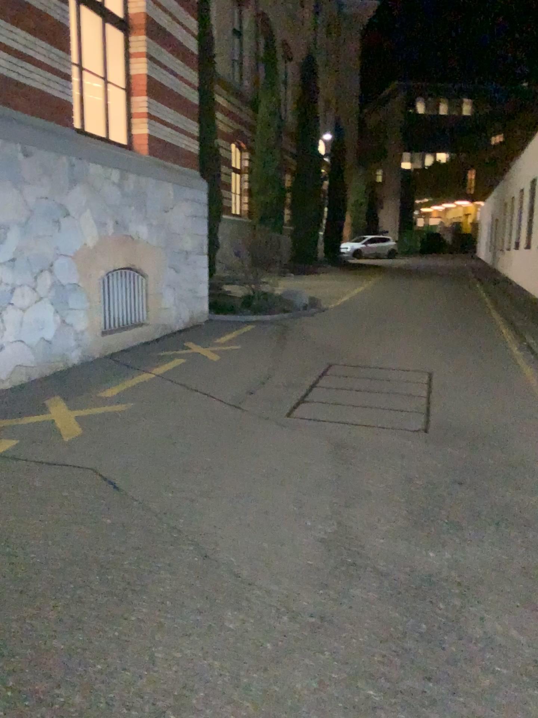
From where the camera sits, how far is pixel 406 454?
13.8 feet

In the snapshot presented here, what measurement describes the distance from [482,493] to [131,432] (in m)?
2.54

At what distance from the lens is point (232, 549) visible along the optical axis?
115 inches

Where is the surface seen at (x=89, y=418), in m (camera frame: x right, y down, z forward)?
(-1.46, 0.55, 4.87)

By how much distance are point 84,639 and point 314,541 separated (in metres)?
1.21

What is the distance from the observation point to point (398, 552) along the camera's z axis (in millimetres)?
2932

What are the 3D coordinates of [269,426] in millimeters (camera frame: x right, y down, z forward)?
(9, 603, 4770)

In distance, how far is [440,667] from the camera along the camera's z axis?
7.08 feet

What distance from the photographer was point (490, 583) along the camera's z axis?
2691mm

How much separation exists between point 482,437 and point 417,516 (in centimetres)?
148

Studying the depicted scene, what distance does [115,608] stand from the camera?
2.44m

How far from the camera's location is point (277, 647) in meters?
2.24

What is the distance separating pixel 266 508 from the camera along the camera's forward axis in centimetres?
338

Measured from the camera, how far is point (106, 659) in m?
2.16

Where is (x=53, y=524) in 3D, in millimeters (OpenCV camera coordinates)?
(-1125, 908, 3113)

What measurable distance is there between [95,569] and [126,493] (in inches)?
31.4

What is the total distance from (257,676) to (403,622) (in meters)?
0.66
